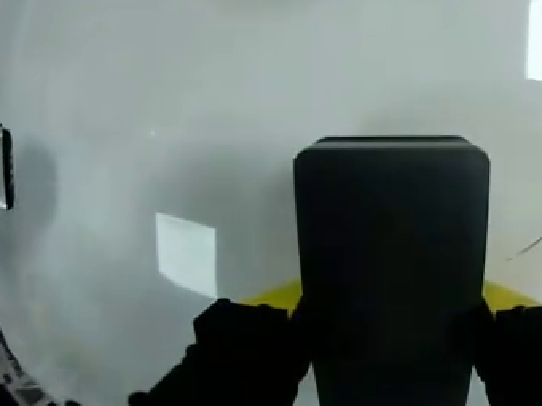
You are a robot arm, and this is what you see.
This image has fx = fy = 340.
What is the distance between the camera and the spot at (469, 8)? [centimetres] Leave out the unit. 8.6
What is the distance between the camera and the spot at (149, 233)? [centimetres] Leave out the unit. 15.6
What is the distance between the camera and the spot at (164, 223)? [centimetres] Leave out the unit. 15.0
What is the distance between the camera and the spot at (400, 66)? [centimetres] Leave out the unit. 10.0
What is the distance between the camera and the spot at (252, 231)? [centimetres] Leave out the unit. 13.3
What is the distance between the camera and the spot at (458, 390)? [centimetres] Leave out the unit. 8.5
